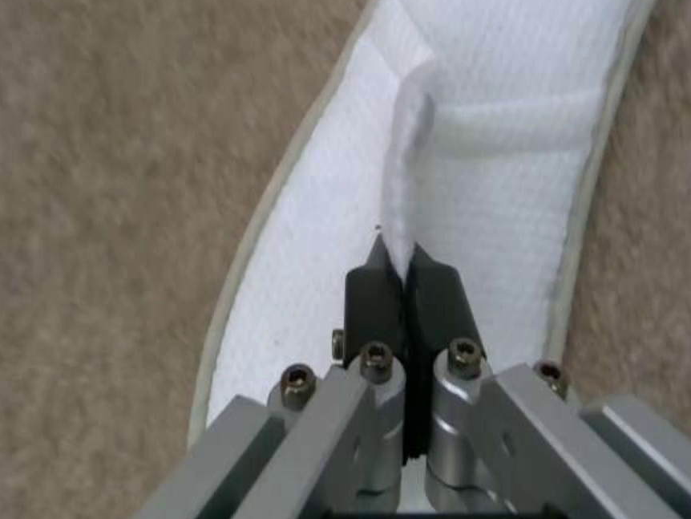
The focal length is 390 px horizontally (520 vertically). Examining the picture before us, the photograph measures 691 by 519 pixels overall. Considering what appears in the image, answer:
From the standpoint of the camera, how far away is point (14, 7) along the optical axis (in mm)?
213

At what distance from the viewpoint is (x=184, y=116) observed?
177 mm

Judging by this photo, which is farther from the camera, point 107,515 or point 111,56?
point 111,56

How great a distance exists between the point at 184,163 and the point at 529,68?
0.147m

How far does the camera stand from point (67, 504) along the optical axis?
16.0cm

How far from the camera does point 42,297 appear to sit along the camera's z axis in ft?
0.588

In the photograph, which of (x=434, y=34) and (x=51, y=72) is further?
(x=51, y=72)

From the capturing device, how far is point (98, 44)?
0.196 meters

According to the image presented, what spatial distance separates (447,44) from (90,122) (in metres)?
0.168

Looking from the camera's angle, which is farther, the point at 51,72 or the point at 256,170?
the point at 51,72

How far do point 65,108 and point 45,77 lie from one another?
0.069 ft

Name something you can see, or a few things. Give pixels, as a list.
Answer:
- raised white strap (406, 178)

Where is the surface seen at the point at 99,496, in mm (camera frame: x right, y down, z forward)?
(-99, 72, 157)

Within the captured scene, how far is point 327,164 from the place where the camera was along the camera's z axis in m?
0.166

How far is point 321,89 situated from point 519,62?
8.1 cm

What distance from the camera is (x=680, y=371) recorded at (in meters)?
0.125

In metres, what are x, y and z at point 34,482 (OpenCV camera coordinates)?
(-0.130, 0.070, 0.165)

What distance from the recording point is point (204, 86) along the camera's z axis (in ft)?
0.582
